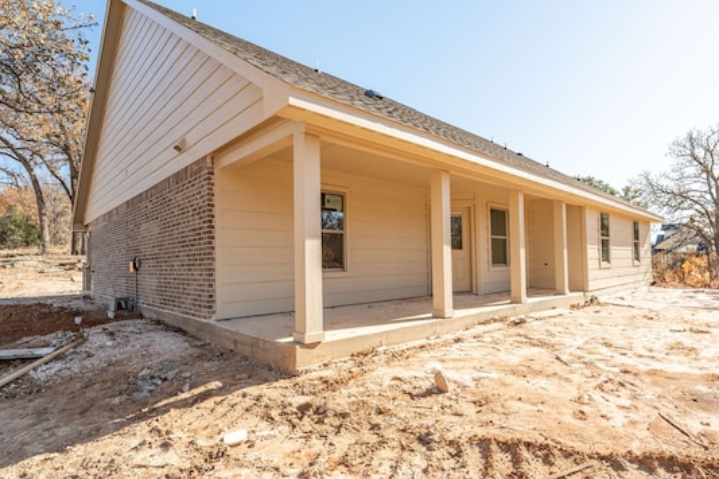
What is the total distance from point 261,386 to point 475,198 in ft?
20.9

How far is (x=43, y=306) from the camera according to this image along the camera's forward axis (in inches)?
353

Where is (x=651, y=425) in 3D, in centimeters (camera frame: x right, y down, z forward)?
(191, 122, 231)

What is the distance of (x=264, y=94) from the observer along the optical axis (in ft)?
12.2

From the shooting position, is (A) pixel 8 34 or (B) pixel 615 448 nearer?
(B) pixel 615 448

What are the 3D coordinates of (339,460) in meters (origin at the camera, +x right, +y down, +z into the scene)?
(-0.11, 1.29, 2.12)

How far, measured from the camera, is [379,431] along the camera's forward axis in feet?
7.93

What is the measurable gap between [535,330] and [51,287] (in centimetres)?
1670

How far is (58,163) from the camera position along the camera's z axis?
22.7 metres

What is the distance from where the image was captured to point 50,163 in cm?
2137

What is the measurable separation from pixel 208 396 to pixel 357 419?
1.43 meters

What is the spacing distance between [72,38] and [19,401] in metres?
7.22

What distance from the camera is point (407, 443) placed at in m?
2.24

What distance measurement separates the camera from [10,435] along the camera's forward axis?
9.13 ft

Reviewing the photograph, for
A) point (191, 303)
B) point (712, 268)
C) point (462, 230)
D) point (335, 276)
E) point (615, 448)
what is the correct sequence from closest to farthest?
1. point (615, 448)
2. point (191, 303)
3. point (335, 276)
4. point (462, 230)
5. point (712, 268)

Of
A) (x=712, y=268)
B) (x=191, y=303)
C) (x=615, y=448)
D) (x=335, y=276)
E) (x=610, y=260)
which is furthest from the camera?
(x=712, y=268)

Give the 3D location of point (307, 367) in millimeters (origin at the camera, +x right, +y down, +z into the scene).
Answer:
(-496, 1248, 3559)

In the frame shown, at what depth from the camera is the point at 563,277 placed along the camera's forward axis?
7.84 metres

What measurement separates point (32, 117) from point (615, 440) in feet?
40.8

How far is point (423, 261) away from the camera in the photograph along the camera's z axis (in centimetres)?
812

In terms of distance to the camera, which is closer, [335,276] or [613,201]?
[335,276]

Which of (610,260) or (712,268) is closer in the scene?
(610,260)

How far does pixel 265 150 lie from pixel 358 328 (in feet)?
7.87
